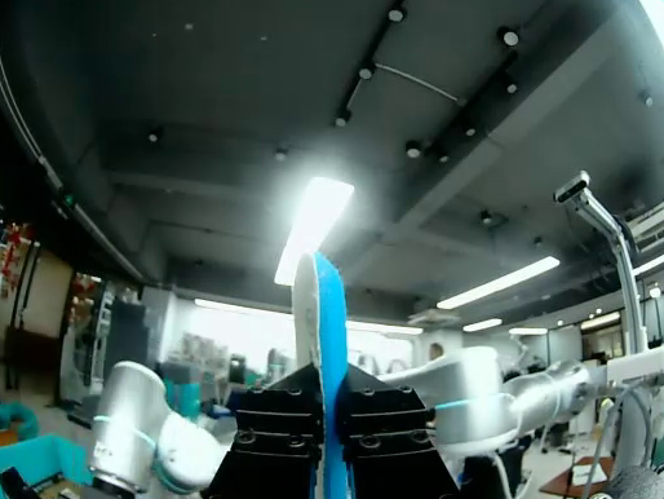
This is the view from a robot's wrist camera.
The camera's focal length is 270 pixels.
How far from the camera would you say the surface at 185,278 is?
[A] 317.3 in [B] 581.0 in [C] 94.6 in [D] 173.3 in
D

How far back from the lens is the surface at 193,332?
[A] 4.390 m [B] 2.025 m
A

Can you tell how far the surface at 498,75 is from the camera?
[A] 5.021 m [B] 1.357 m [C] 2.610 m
B

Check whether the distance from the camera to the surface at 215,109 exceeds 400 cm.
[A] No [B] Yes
A

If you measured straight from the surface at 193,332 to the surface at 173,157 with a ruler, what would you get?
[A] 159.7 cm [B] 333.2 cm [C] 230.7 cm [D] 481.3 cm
B

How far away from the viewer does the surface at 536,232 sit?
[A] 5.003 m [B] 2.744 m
B

